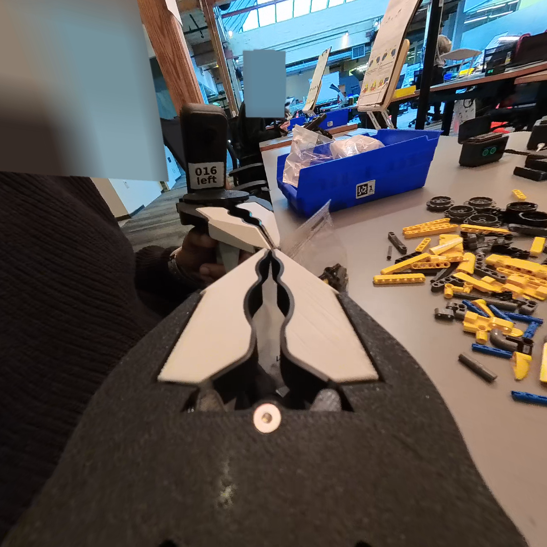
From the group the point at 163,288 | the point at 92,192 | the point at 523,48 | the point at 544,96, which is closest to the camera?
the point at 92,192

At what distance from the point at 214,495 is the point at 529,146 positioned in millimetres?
856

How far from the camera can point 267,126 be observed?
2.270 m

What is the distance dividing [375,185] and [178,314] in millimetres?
494

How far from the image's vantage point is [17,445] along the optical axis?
12.7 centimetres

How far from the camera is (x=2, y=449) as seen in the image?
122 millimetres

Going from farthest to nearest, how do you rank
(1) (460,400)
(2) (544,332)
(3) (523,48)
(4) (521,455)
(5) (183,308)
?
1. (3) (523,48)
2. (2) (544,332)
3. (1) (460,400)
4. (4) (521,455)
5. (5) (183,308)

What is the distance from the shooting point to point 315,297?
0.095 meters

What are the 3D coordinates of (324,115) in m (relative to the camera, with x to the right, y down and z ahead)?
(0.264, -0.809, 1.177)

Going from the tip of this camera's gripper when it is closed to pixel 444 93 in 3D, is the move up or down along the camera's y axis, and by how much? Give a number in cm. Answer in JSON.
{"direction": "up", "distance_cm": 188.2}

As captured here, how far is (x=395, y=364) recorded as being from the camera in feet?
0.224

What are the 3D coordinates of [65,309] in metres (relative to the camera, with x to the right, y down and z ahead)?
(-0.159, 0.028, 0.175)

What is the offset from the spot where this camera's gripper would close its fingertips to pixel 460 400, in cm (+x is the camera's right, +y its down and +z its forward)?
(13.5, 10.7, 1.4)

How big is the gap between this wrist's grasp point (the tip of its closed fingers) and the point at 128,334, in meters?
0.160

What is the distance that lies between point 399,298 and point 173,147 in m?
1.102

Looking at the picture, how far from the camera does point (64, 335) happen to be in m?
0.167

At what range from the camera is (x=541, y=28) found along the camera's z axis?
13.789 feet

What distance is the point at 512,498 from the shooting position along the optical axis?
4.91 inches

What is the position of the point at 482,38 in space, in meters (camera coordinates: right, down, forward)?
(4.404, -4.951, 4.843)

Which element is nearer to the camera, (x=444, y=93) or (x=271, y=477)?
(x=271, y=477)

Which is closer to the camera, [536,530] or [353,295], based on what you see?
[536,530]

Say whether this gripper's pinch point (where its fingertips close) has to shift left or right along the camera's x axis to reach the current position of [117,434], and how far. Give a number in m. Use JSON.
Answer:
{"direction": "left", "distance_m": 0.036}

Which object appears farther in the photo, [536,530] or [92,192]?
[92,192]

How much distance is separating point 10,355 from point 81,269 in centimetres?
8.2

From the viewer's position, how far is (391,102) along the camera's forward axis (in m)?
3.800

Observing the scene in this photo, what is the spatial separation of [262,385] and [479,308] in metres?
0.216

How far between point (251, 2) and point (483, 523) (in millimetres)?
7520
